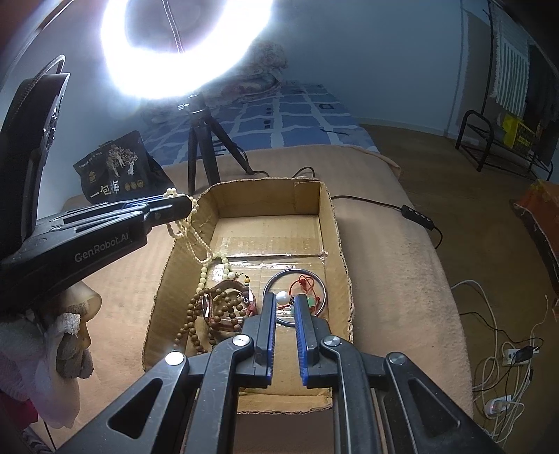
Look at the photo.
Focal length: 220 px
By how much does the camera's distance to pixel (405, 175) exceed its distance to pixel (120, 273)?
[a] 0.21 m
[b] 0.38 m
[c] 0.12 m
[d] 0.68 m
[d] 0.68 m
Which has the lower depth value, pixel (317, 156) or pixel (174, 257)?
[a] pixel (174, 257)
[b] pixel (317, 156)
[a] pixel (174, 257)
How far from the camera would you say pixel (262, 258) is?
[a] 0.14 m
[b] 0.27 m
[b] 0.27 m
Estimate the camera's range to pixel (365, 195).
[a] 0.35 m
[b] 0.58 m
[a] 0.35 m
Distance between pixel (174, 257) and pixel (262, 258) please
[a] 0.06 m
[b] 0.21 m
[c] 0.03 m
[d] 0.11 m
[d] 0.11 m
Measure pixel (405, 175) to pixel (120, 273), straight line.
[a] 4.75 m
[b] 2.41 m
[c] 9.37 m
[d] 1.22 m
[d] 1.22 m
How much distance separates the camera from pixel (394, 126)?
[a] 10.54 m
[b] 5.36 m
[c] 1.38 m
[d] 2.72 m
[c] 1.38 m
